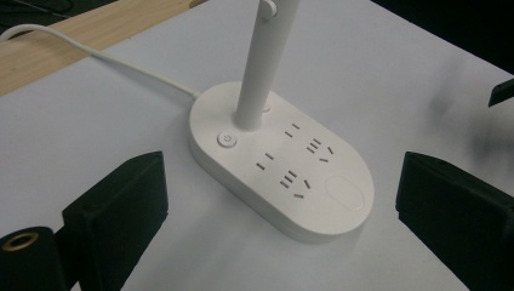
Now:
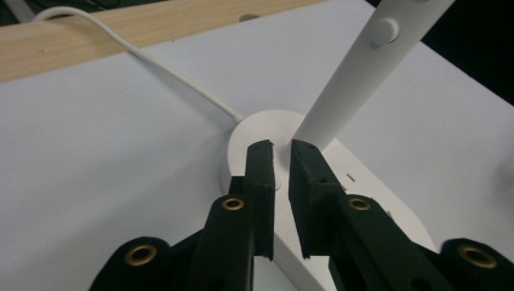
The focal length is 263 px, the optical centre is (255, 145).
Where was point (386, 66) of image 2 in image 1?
[278, 33]
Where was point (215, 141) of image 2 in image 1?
[181, 118]
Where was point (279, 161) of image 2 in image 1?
[234, 125]
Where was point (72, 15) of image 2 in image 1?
[31, 30]
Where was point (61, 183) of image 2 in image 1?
[60, 173]
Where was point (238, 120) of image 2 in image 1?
[195, 97]
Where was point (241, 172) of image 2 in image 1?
[203, 137]
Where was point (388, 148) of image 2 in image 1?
[335, 99]
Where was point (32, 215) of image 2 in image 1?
[43, 200]
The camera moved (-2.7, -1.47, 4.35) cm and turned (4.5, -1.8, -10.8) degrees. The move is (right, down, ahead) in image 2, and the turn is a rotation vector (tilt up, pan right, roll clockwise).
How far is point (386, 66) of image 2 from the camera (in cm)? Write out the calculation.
Same point in image 1: (278, 33)
Lens distortion: small
Without the rotation = (278, 33) rotated by (-4.5, 1.8, 10.8) degrees = (304, 63)
Shift in x = 304 − 386 = -82 px
Pixels from centre = 304 − 255 = 49 px
Depth = (focal length × move right − pixels from centre × move ahead) / shift = (263 × (-2.7) − 49 × 4.35) / (-82) = (-710.1 − 213.15) / (-82) = -923.25 / (-82) = 11.3 cm
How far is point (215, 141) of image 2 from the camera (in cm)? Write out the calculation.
Same point in image 1: (181, 118)
Lens distortion: small
Without the rotation = (181, 118) rotated by (-4.5, 1.8, 10.8) degrees = (195, 126)
Shift in x = 195 − 215 = -20 px
Pixels from centre = 195 − 255 = -60 px
Depth = (focal length × move right − pixels from centre × move ahead) / shift = (263 × (-2.7) − (-60) × 4.35) / (-20) = (-710.1 − (-261)) / (-20) = -449.1 / (-20) = 22.5 cm
